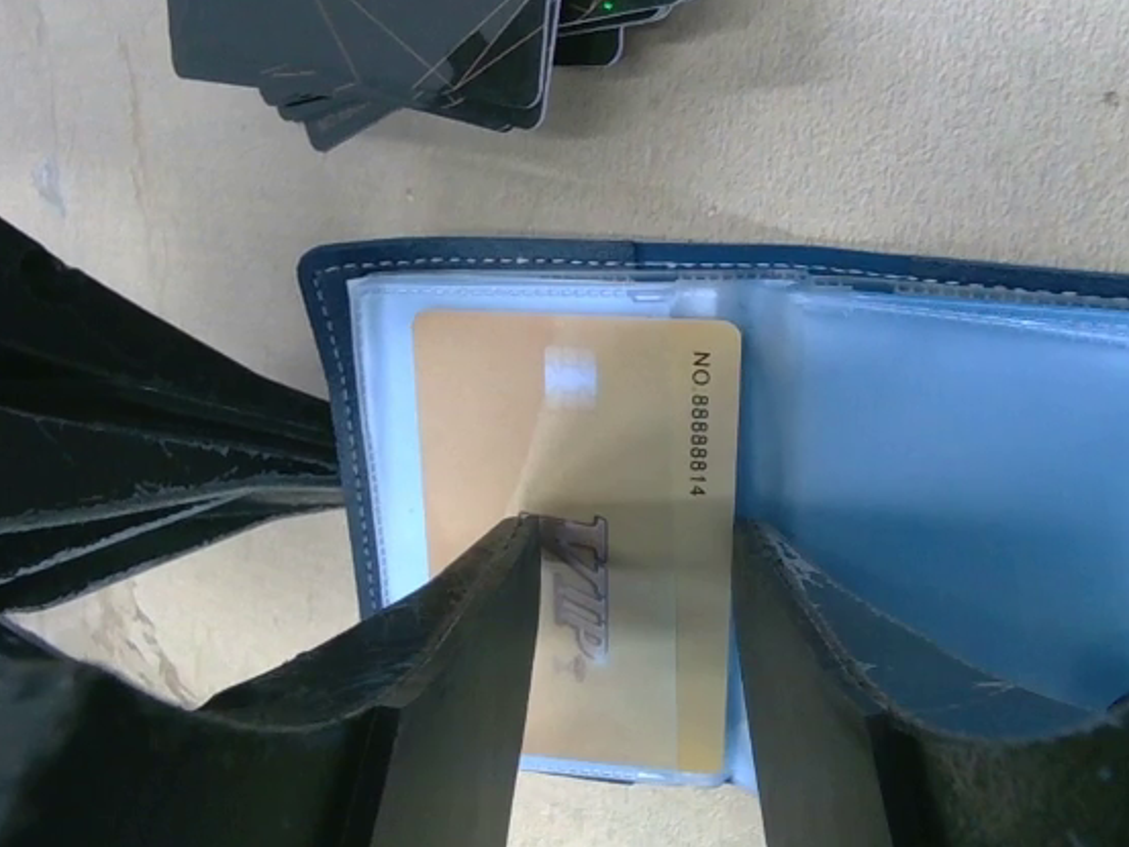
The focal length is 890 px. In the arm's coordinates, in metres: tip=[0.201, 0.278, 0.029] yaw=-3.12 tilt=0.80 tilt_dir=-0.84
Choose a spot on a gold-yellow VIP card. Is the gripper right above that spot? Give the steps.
Gold-yellow VIP card: at (574, 407)
Where the gripper would land: (635, 544)
Error right in the image ~ -0.010 m
Error up in the image ~ 0.023 m
Image right, in the arm's axes = (cos(yaw), sin(yaw)) = (cos(-3.12), sin(-3.12)) = (-1.000, -0.022)
Image up, in the arm's axes = (-sin(yaw), cos(yaw)) = (0.022, -1.000)
Move = error right * image right + error up * image up = -0.010 * (-1.000, -0.022) + 0.023 * (0.022, -1.000) = (0.011, -0.023) m
Target = tip + move = (0.201, 0.278) + (0.011, -0.023) = (0.212, 0.255) m
Length of the move = sqrt(0.011**2 + (-0.023)**2) = 0.025 m
Lined up (within 0.02 m)? 0.025 >= 0.02, so no
